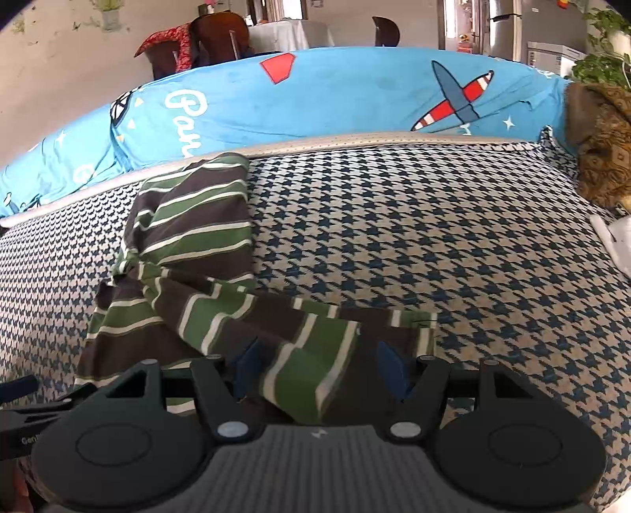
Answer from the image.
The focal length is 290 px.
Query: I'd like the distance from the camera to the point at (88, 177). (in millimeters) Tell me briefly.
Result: Maybe 469 mm.
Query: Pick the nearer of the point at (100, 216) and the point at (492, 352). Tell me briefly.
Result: The point at (492, 352) is in front.
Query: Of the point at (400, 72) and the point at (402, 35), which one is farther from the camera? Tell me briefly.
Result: The point at (402, 35) sits farther back.
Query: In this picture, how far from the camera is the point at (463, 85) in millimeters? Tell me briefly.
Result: I'd estimate 389 mm.
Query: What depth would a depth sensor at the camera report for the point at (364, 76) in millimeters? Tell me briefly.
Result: 398 mm, roughly.
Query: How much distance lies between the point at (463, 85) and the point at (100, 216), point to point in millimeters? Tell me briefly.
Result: Best guess: 661 mm.
